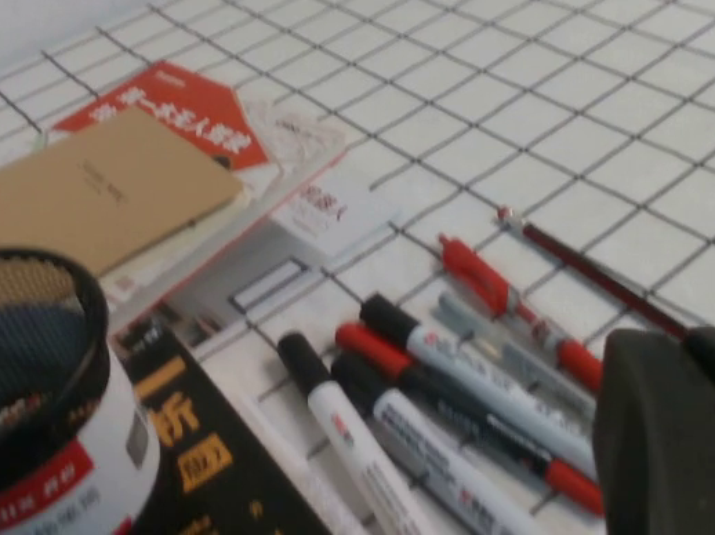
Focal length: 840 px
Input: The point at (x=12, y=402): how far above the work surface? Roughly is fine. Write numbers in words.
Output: three inches
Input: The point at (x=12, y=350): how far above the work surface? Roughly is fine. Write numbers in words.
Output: three inches
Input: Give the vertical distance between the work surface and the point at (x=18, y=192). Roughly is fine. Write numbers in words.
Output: one inch
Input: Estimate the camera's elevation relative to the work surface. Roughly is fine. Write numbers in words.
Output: twelve inches
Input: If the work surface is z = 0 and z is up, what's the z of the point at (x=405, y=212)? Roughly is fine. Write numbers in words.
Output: zero inches
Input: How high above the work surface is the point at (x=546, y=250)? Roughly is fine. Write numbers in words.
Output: zero inches
